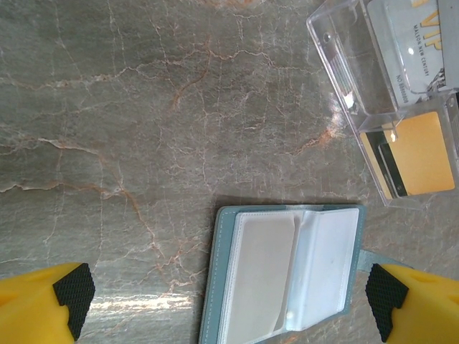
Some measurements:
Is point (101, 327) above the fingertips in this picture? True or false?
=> False.
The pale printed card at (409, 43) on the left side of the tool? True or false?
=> False.
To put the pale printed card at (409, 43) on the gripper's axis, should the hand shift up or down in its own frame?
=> Up.
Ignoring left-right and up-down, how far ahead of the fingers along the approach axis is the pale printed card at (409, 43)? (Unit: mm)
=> Roughly 140 mm.
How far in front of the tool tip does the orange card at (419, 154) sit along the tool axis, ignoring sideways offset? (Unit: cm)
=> Roughly 15.0 cm.
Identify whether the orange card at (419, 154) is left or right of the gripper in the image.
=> Right.
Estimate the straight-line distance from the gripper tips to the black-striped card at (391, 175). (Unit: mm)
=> Roughly 224 mm.
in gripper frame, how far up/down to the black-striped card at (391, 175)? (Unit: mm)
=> Down: 42 mm.
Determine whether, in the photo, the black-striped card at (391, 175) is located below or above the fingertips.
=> Above.
